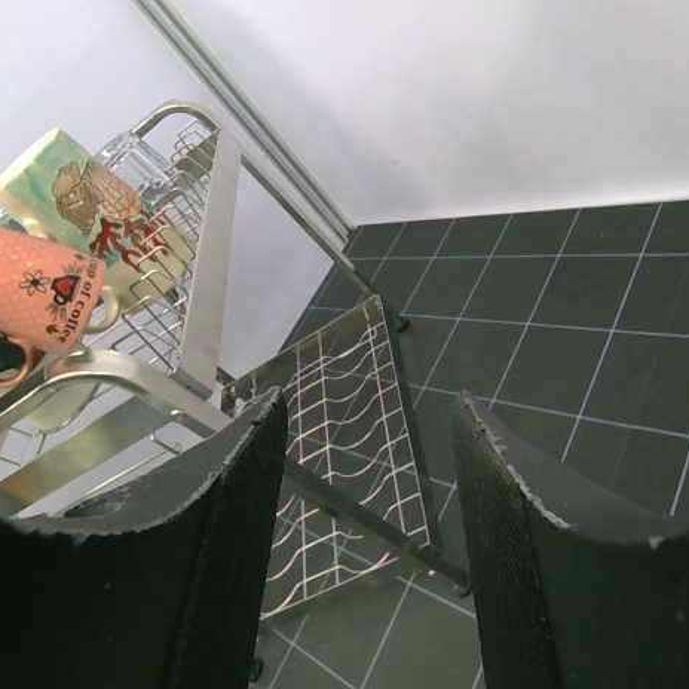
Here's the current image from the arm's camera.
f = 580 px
The mug at pixel 66,198 is located 39 centimeters from the end effector's fingertips.
